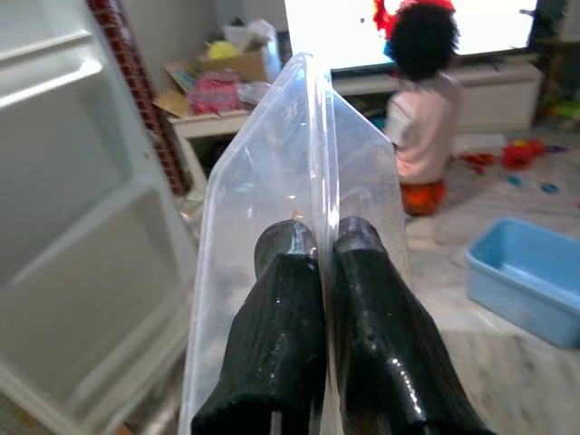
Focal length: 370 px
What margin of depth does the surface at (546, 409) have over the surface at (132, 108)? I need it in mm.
About 218 millimetres.
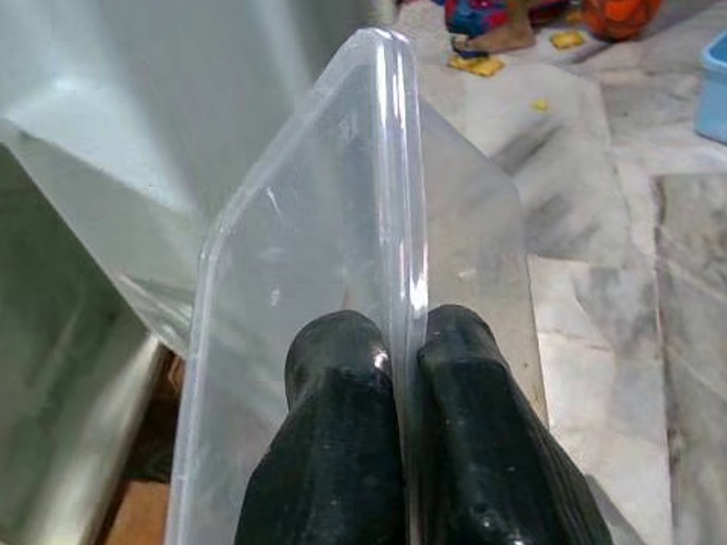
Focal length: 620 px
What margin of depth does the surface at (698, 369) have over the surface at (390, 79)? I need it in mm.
About 841 millimetres.
